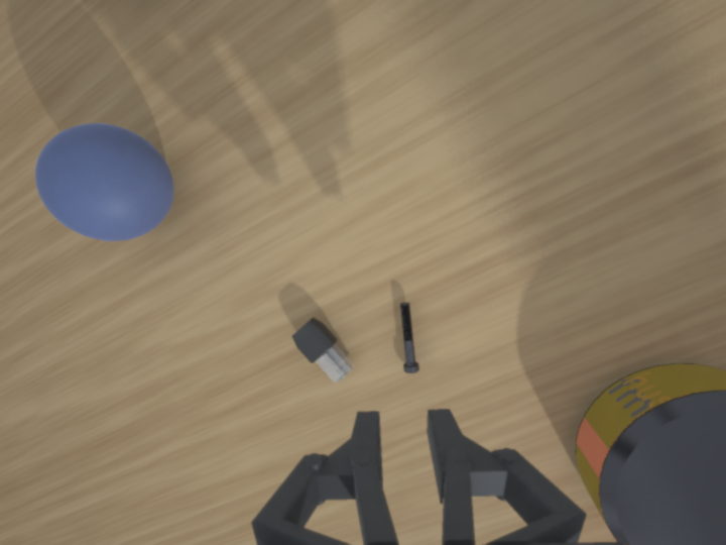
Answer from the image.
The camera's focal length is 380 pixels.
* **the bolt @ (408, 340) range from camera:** 0.183 m
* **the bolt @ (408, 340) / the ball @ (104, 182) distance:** 0.148 m
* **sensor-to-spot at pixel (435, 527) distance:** 0.201 m
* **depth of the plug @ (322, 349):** 0.185 m
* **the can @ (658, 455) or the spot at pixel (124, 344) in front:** the can @ (658, 455)
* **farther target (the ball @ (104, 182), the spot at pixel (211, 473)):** the spot at pixel (211, 473)
